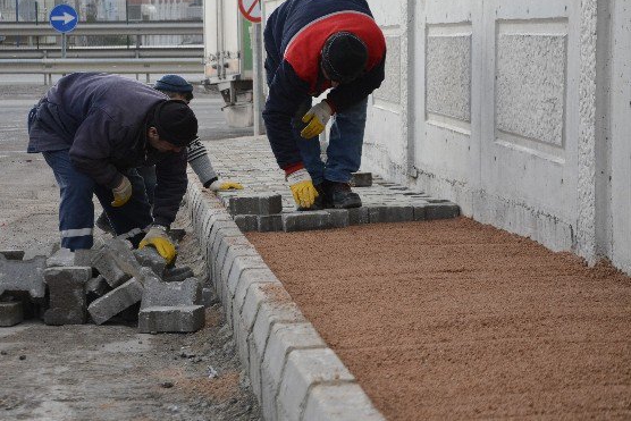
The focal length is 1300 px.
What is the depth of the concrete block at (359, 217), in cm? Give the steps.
Edges: (348, 218), (368, 214)
True size ≈ 13.5 cm
Size in pixels = √((368 − 348)² + (218 − 214)²) = 20 px
Distance from the camera = focal length × true size / size in pixels = 1300 × 13.5 / 20 = 877.5 cm
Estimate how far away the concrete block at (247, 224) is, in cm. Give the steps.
Edges: (234, 221), (257, 221)
True size ≈ 15.0 cm
Size in pixels = 257 − 234 = 23 px
Distance from the camera = focal length × true size / size in pixels = 1300 × 15.0 / 23 = 847.8 cm
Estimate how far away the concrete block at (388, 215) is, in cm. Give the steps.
Edges: (368, 214), (413, 213)
True size ≈ 29.6 cm
Size in pixels = √((413 − 368)² + (214 − 213)²) = 45 px
Distance from the camera = focal length × true size / size in pixels = 1300 × 29.6 / 45 = 855.1 cm
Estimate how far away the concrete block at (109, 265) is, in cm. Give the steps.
Edges: (93, 250), (123, 283)
True size ≈ 23.8 cm
Size in pixels = √((123 − 93)² + (283 − 250)²) = 45 px
Distance from the camera = focal length × true size / size in pixels = 1300 × 23.8 / 45 = 687.6 cm
